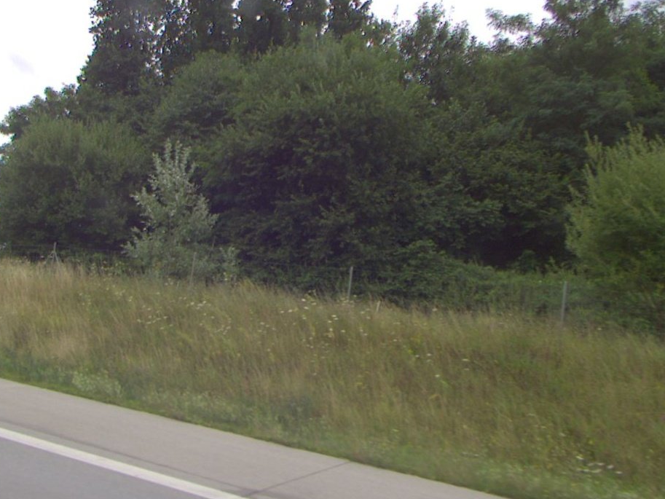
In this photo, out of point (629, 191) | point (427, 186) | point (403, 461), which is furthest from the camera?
point (427, 186)

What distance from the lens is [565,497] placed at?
783cm

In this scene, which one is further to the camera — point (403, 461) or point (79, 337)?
point (79, 337)

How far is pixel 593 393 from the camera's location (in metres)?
13.1

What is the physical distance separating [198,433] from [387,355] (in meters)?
6.32

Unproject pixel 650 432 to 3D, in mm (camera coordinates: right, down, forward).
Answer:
(4864, 2769, 12123)

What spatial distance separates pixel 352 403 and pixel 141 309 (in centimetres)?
640

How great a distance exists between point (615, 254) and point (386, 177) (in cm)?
1251

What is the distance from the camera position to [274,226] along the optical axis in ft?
99.0

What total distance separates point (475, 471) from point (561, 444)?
3341 mm

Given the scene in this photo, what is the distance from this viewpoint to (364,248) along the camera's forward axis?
27922 mm

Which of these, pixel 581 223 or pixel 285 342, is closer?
pixel 285 342

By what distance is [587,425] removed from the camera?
12.0m

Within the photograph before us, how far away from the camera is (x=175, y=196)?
79.3 feet

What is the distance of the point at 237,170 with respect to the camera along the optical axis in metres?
31.0

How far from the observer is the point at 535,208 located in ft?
93.9

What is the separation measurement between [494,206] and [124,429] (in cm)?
2326

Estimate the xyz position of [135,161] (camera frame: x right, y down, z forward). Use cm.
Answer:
(-1035, -453, 3712)

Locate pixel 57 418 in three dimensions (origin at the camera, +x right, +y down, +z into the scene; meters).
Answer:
(-3.17, 1.89, 7.87)

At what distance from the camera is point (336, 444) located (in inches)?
356

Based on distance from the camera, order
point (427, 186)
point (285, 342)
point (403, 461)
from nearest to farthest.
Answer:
point (403, 461) < point (285, 342) < point (427, 186)

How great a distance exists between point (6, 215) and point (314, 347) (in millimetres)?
27685

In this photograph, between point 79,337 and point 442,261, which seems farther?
point 442,261
